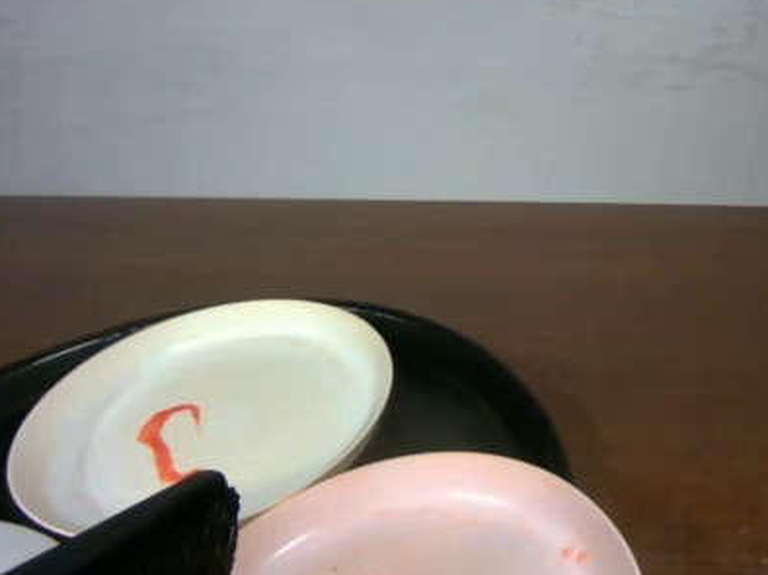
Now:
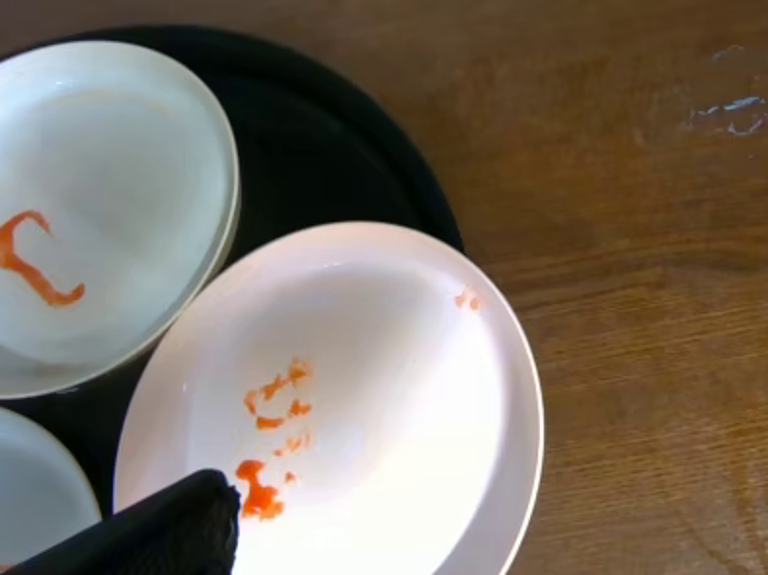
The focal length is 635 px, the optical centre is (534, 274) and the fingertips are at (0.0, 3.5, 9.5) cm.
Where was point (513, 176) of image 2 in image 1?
[634, 471]
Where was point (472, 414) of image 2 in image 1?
out of view
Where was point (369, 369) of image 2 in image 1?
out of view
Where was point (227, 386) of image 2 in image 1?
out of view
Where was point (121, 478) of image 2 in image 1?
out of view
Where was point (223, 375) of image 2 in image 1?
out of view
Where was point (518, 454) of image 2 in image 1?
out of view
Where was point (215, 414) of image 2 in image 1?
out of view
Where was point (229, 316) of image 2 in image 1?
[321, 523]
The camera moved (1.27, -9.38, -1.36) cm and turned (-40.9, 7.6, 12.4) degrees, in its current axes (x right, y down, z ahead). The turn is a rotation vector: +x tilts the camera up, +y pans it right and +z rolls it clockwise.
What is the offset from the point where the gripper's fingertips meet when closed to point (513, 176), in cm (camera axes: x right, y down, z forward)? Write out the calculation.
In image 1: (634, 471)
Lens distortion: small
Corrected for the turn = (634, 471) rotated by (40.9, -7.6, -12.4) degrees = (538, -19)
Parallax in y = -19 − 176 = -195 px
Pixels from centre = -19 − 274 = -293 px
Depth = (focal length × move down − pixels from centre × move ahead) / parallax = (635 × (-9.38) − (-293) × (-1.36)) / (-195) = (-5956.3 − 398.48) / (-195) = -6354.78 / (-195) = 32.6 cm
Right of the camera = (x − centre x) × depth / focal length = (513 − 534) × 32.6 / 635 = -1.1 cm
Down from the camera = (y − centre y) × depth / focal length = (176 − 274) × 32.6 / 635 = -5.0 cm
From the fingertips = (right, down, depth) − fingertips = (-1.1, -5.0, 32.6) − (0.0, 3.5, 9.5) = (-1.1, -8.5, 23.1) cm
Between the fingers? no
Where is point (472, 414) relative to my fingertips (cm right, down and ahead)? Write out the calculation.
In image 1: out of view, so can't triangulate
Depth ≈ 26.4 cm
Right of the camera = (x − centre x) × depth / focal length = (472 − 534) × 26.4 / 635 = -2.6 cm
Down from the camera = (y − centre y) × depth / focal length = (414 − 274) × 26.4 / 635 = 5.8 cm
From the fingertips = (right, down, depth) − fingertips = (-2.6, 5.8, 26.4) − (0.0, 3.5, 9.5) = (-2.6, 2.3, 16.9) cm
Between the fingers? no
